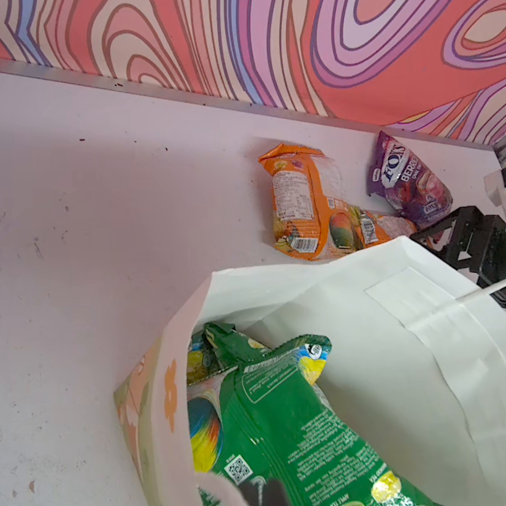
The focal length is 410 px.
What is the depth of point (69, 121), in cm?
47.4
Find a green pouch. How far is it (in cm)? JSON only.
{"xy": [267, 430], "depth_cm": 22.9}
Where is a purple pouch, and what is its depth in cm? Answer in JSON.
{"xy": [402, 180], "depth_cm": 62.2}
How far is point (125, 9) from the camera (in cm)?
47.6
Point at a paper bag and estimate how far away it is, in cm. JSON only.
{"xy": [435, 382], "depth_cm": 27.6}
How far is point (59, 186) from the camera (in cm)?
43.9
